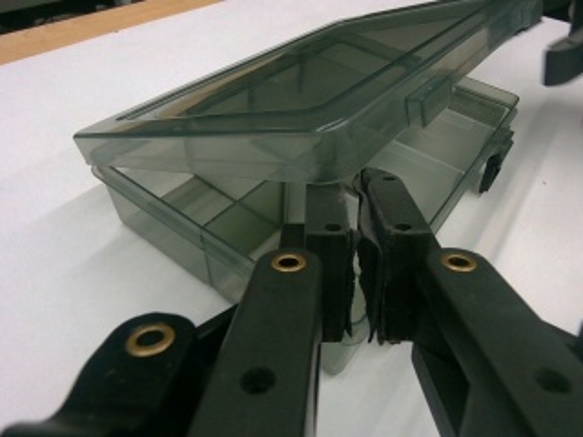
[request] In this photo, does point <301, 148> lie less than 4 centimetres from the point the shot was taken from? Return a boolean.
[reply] False
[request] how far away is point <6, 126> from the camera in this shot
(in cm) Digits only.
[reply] 24.4
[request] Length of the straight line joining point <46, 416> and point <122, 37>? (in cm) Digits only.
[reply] 30.3
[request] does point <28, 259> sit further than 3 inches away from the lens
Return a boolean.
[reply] True
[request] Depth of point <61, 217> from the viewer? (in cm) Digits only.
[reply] 19.7
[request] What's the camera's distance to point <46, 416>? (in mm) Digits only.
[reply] 134
